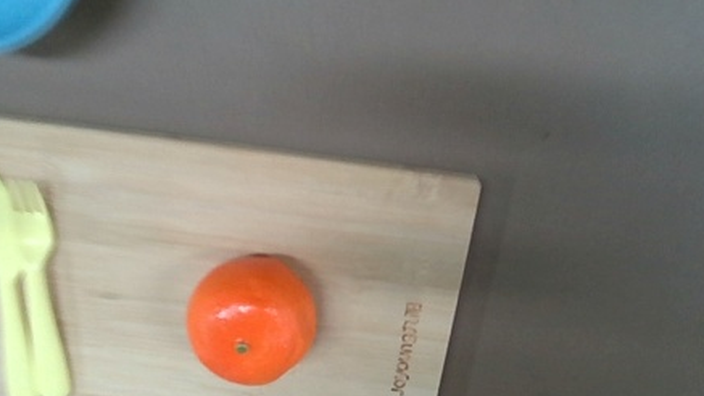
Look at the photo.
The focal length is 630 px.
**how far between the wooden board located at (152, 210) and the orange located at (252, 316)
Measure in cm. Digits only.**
9.7

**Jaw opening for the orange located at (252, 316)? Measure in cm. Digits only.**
7.3

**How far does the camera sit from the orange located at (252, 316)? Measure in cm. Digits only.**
34.9

